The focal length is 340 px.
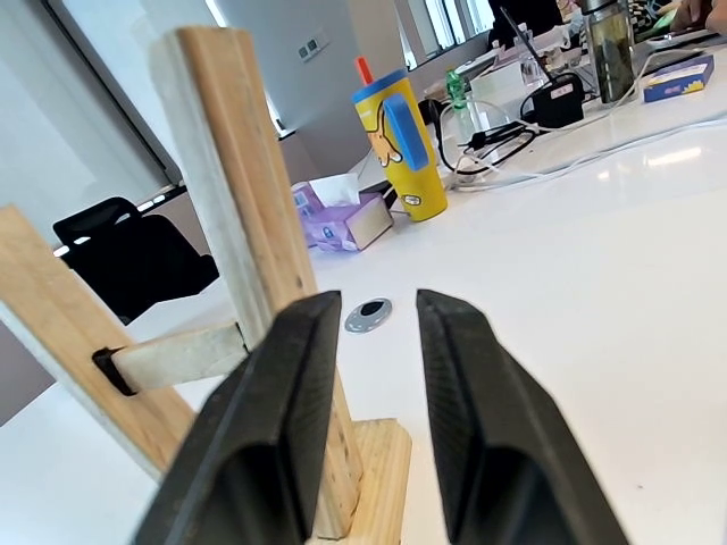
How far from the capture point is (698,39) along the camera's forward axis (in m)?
0.682

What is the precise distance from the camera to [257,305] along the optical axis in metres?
0.121

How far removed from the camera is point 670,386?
183 mm

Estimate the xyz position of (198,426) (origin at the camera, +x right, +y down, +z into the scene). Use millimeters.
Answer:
(-30, 24, 60)

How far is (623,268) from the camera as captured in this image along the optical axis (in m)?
0.271

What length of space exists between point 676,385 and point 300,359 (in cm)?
21.4

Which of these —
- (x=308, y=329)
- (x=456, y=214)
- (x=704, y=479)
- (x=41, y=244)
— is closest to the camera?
(x=308, y=329)

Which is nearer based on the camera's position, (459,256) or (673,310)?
(673,310)

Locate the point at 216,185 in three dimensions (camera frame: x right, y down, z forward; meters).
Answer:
(-0.047, -0.032, 0.106)

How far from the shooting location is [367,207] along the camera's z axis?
568mm

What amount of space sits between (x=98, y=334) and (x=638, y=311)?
0.332 meters

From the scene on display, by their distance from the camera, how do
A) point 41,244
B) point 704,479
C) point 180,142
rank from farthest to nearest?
point 41,244, point 704,479, point 180,142

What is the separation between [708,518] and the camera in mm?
134

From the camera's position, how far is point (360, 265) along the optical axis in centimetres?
52.0

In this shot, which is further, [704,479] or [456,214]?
[456,214]

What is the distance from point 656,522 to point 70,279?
30.4 centimetres

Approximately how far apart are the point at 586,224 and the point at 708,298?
145 millimetres

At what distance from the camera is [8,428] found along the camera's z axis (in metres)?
0.592

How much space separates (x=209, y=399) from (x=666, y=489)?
192 millimetres

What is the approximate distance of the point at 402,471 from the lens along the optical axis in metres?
0.195

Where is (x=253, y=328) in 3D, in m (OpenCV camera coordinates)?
(-0.042, 0.015, 0.126)

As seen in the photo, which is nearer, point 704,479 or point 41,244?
point 704,479

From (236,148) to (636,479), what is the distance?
0.214 m
